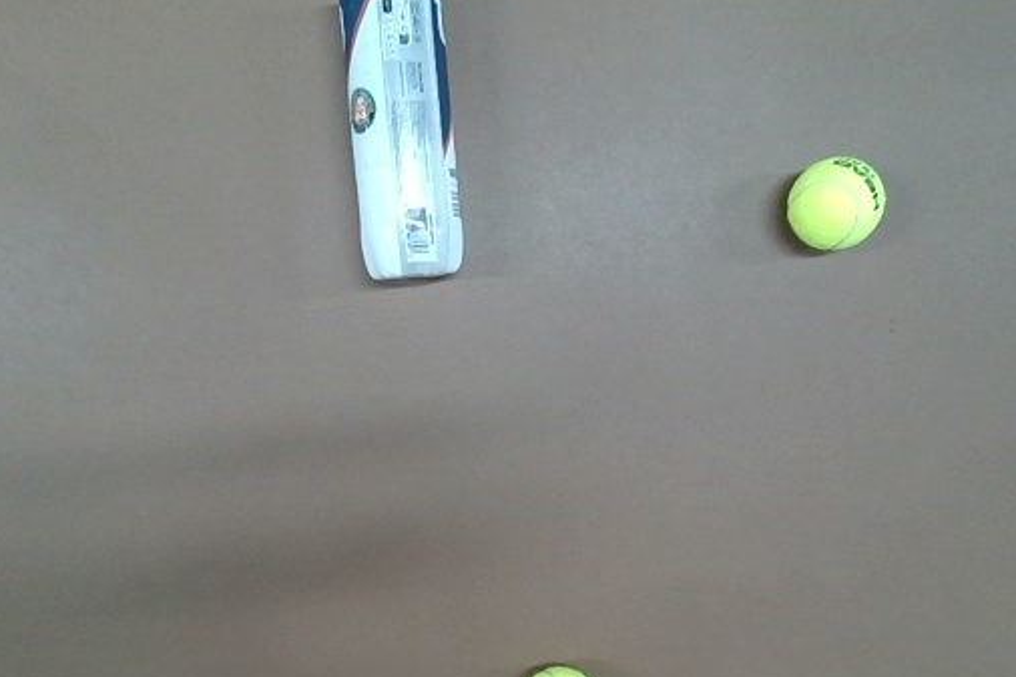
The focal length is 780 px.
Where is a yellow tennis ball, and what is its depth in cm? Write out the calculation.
Location: (836, 195)
Opposite edges: (836, 157), (836, 250)
Apparent size = 250 - 157 = 93 px
True size ≈ 6.5 cm
Distance from the camera = focal length × true size / apparent size = 780 × 6.5 / 93 = 54.5 cm
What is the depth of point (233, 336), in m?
0.632
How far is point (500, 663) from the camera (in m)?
0.679
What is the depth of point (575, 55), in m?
0.591
